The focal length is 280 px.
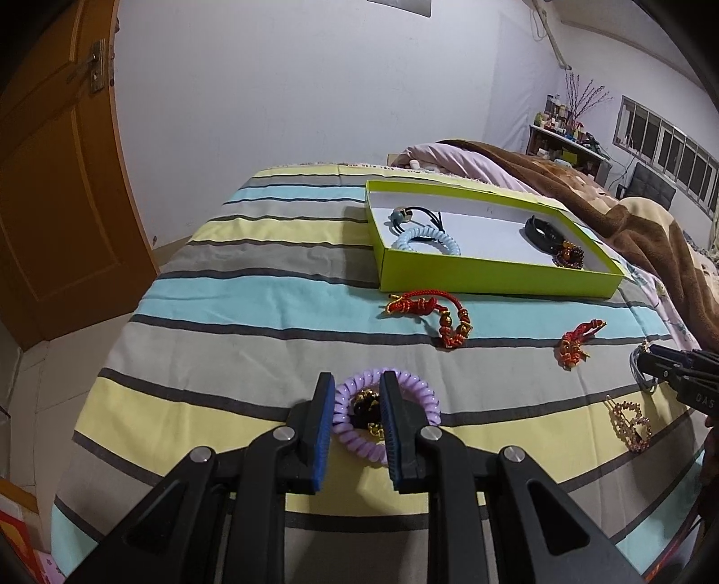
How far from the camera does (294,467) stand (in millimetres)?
68

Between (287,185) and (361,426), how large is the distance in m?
0.33

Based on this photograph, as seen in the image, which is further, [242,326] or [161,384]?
[242,326]

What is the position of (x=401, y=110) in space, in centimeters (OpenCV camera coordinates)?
(24.3, -102.6, 115.2)

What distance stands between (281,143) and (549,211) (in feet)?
3.64

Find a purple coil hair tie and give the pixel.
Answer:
[431, 405]

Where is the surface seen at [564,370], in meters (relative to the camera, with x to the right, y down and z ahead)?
(0.146, 0.043, 0.149)

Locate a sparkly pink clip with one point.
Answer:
[632, 422]

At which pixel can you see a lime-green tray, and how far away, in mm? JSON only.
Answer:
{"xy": [494, 280], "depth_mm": 187}

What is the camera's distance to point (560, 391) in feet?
0.45

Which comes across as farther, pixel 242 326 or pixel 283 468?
pixel 242 326

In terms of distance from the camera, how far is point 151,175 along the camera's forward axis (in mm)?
819

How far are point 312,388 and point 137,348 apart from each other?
0.411ft

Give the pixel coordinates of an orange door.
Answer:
(54, 179)

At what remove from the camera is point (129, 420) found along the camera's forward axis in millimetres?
107

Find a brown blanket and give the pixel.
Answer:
(629,224)

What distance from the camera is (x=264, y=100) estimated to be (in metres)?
0.85

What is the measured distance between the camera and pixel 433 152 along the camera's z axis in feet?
2.07

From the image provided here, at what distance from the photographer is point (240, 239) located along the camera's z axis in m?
0.23

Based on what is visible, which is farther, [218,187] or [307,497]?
[218,187]

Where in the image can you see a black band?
(542, 231)

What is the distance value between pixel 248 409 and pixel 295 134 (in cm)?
123.5

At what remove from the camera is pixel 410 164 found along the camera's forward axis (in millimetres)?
665
